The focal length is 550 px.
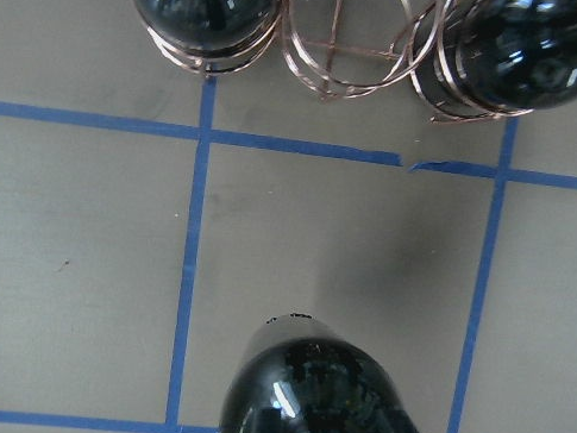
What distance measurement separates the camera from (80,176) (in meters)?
0.417

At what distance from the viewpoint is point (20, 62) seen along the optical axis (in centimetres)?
40.4

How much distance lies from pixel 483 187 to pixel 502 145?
0.036 meters

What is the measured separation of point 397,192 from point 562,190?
0.448ft

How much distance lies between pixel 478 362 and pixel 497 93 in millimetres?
258

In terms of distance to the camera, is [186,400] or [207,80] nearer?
[207,80]

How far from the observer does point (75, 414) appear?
1.441 feet

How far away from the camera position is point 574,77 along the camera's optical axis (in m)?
0.260

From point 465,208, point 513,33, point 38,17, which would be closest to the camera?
point 513,33

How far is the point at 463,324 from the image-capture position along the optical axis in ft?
1.489

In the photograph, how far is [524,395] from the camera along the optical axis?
466 millimetres

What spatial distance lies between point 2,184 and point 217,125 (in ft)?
0.543

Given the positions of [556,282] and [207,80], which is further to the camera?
[556,282]

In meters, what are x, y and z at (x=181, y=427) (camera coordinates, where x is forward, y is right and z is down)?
(0.447, -0.088, 0.174)

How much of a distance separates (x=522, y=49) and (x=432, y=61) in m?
0.083

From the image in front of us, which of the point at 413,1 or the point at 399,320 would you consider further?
the point at 399,320

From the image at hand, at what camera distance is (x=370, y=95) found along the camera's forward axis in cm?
42.5

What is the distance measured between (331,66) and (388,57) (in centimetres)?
4.4

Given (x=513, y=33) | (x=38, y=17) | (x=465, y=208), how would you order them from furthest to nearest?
1. (x=465, y=208)
2. (x=38, y=17)
3. (x=513, y=33)

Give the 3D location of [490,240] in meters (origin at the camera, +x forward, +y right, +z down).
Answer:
(0.447, 0.165, 0.020)

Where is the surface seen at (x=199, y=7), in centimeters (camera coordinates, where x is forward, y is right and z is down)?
(24.9, -4.0, -9.3)

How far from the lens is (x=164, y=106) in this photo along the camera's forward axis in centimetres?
41.5

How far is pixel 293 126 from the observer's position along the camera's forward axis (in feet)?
1.390
